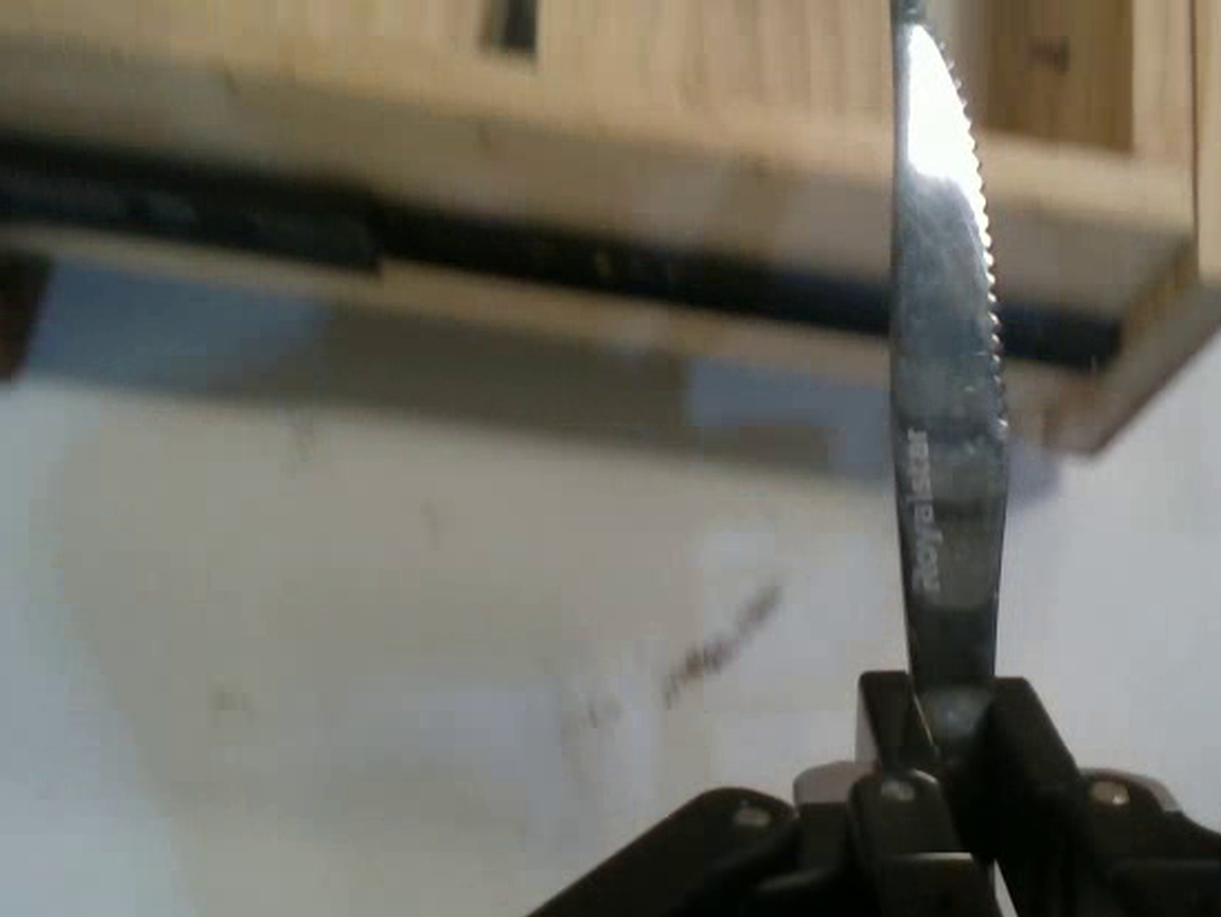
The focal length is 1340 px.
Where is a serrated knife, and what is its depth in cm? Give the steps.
Position in the image: (951, 398)
Opposite edges: (891, 346), (999, 340)
Size in pixels = sqrt((999 - 891)**2 + (346 - 340)**2) = 108 px
Actual size ~ 1.4 cm
Distance from the camera = focal length * actual size / size in pixels = 1340 * 1.4 / 108 = 17.4 cm
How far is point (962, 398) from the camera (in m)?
0.18
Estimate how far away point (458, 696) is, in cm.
36.4
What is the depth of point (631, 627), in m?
0.38
